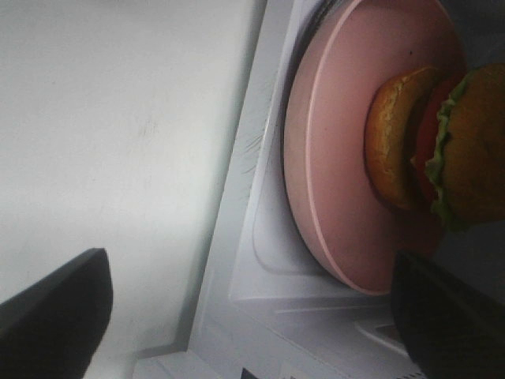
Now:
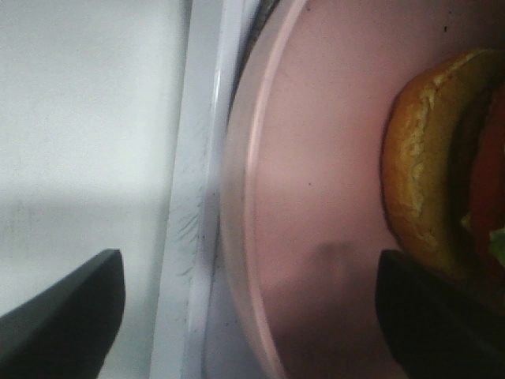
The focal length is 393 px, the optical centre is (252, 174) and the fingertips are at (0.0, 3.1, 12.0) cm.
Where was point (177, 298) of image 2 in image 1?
[241, 186]
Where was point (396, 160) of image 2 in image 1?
[376, 123]
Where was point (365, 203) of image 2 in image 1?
[353, 148]
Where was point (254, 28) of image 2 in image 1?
[311, 23]
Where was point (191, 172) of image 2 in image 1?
[257, 112]
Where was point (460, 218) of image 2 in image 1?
[410, 158]
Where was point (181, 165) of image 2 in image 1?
[249, 108]
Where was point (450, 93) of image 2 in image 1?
[410, 88]
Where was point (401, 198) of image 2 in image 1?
[376, 146]
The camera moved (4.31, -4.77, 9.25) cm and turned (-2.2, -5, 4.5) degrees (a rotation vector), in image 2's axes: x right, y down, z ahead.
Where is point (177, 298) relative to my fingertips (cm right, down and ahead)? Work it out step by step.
Same point in image 1: (241, 186)
Lens distortion: small
Corrected for the turn = (241, 186) rotated by (2.2, 5, -4.5) degrees = (276, 170)
Parallax in y = 170 - 298 = -128 px
Pixels from centre = 170 - 174 = -4 px
Depth = (focal length * move down - pixels from centre * move ahead) / parallax = (393 * (-4.77) - (-4) * 9.25) / (-128) = (-1874.61 - (-37)) / (-128) = -1837.61 / (-128) = 14.4 cm
Right of the camera = (x - centre x) * depth / focal length = (177 - 252) * 14.4 / 393 = -2.7 cm
Down from the camera = (y - centre y) * depth / focal length = (298 - 174) * 14.4 / 393 = 4.5 cm
Offset = (right, down, depth) - fingertips = (-2.7, 4.5, 14.4) - (0.0, 3.1, 12.0) = (-2.7, 1.4, 2.4) cm
Is that point where the fingertips would close? no
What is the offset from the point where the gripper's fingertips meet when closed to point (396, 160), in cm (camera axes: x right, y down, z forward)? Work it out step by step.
Same point in image 1: (376, 123)
Lens distortion: small
Corrected for the turn = (376, 123) rotated by (2.2, 5, -4.5) degrees = (411, 94)
Parallax in y = 94 - 160 = -66 px
Pixels from centre = 94 - 174 = -80 px
Depth = (focal length * move down - pixels from centre * move ahead) / parallax = (393 * (-4.77) - (-80) * 9.25) / (-66) = (-1874.61 - (-740)) / (-66) = -1134.61 / (-66) = 17.2 cm
Right of the camera = (x - centre x) * depth / focal length = (396 - 252) * 17.2 / 393 = 6.3 cm
Down from the camera = (y - centre y) * depth / focal length = (160 - 174) * 17.2 / 393 = -0.6 cm
Offset = (right, down, depth) - fingertips = (6.3, -0.6, 17.2) - (0.0, 3.1, 12.0) = (6.3, -3.7, 5.2) cm
Is that point where the fingertips would close? no
